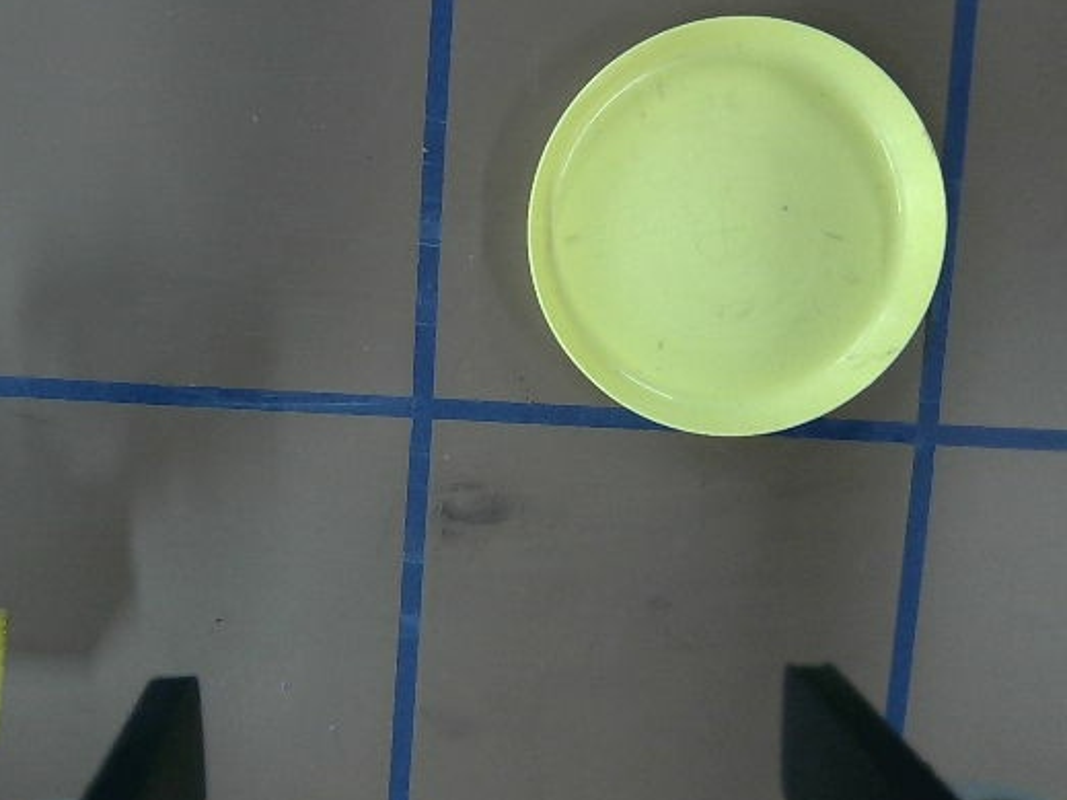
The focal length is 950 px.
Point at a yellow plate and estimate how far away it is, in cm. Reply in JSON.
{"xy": [734, 212], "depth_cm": 43.6}
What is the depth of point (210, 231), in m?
0.443
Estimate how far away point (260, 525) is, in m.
0.456
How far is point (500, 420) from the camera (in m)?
0.450
